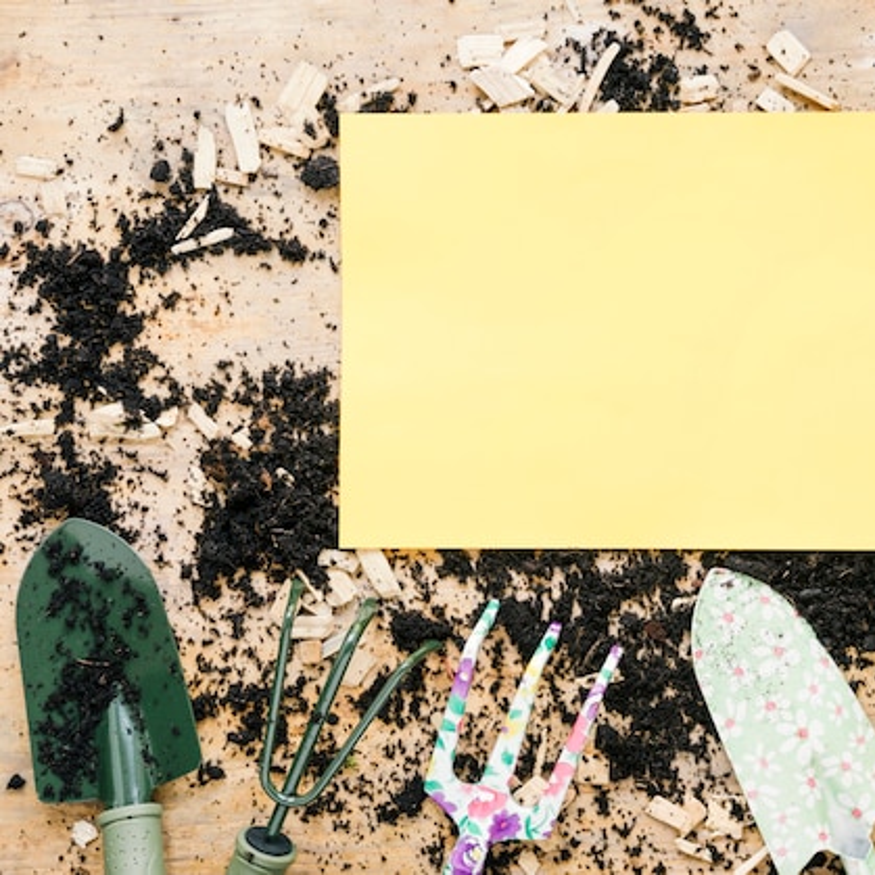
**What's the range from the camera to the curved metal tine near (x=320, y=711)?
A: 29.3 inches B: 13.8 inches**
A

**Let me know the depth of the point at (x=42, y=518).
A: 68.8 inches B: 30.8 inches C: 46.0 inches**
B

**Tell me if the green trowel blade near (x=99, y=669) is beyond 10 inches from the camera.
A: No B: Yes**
B

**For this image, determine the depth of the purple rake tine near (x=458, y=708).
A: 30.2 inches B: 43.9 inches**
A

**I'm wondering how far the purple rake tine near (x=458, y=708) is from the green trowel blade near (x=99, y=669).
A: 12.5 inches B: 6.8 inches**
B

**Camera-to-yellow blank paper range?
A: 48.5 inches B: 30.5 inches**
B

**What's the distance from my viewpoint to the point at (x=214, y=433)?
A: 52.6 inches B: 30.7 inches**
B

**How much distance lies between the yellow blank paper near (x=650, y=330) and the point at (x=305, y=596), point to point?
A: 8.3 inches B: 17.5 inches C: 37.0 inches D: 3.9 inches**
A

